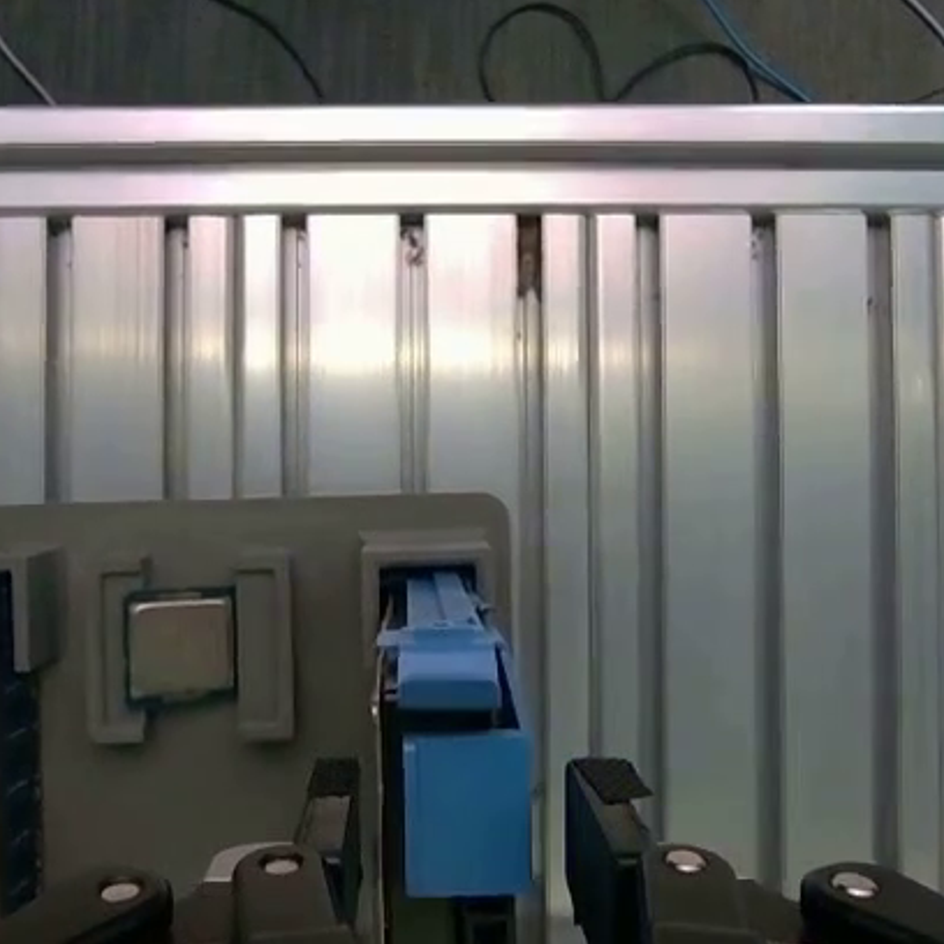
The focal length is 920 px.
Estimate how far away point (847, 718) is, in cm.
30.9
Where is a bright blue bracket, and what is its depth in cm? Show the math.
Pixel: (468, 776)
Opposite edges: (403, 741), (525, 727)
Size in the image = sqrt((525 - 403)^2 + (741 - 727)^2) = 123 px
Real size ≈ 2.0 cm
Depth = focal length * real size / size in the image = 920 * 2.0 / 123 = 15.0 cm
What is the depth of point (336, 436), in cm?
30.9
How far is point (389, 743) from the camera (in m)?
0.15
